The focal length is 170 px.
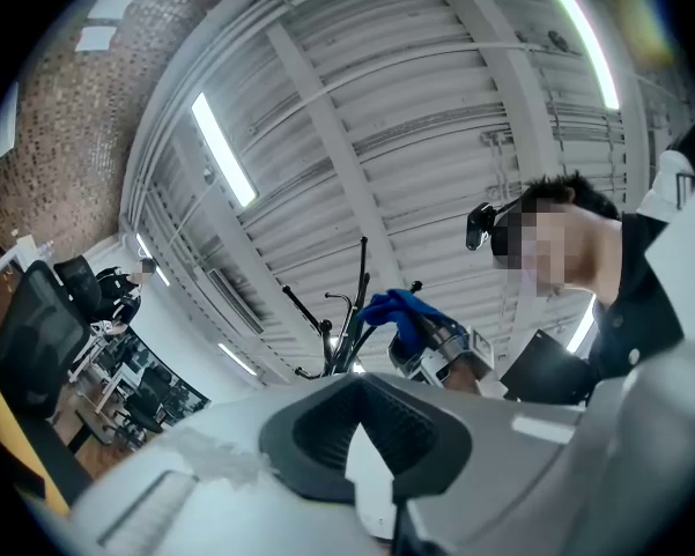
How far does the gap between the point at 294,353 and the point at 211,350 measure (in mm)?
2357

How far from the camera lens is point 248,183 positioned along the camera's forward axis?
1.200 meters

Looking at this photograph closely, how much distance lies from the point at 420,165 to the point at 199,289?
3.893m

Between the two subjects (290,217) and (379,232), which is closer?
(379,232)

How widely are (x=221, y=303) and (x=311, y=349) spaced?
181.2 cm

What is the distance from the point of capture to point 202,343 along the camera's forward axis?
357.7cm

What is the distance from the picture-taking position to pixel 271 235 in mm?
2136

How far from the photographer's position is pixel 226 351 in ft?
10.681

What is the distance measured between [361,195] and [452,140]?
97.4 cm

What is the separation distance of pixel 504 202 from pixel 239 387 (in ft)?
21.769

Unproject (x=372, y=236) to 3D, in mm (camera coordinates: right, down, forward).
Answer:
(232, -384, 1565)

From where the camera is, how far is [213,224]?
1878 millimetres

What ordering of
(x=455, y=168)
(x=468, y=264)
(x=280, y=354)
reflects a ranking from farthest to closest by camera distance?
(x=280, y=354), (x=468, y=264), (x=455, y=168)

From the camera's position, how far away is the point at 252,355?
165.68 inches

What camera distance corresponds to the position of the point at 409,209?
158.9 centimetres

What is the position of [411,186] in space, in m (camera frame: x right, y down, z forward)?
(0.585, -0.865, 1.472)

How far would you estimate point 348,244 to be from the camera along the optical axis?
195.4 centimetres

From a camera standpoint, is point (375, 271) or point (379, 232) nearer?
point (379, 232)

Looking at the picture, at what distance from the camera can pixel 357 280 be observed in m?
2.191

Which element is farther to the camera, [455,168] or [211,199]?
[211,199]

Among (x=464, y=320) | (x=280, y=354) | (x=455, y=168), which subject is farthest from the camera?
(x=280, y=354)

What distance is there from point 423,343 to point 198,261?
137.79 inches

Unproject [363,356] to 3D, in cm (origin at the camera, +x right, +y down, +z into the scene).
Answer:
(29.4, 147.9, 307.5)
